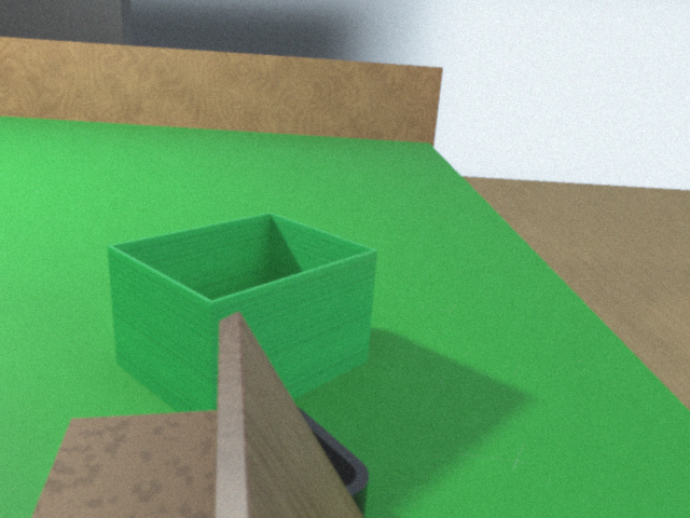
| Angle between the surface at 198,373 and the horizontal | 90° |
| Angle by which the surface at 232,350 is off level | 28° |
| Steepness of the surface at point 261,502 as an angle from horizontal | 62° |
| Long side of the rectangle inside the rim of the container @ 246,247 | 12.8 cm |
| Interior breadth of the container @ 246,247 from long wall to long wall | 10.5 cm |
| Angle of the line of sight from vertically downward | 70° |
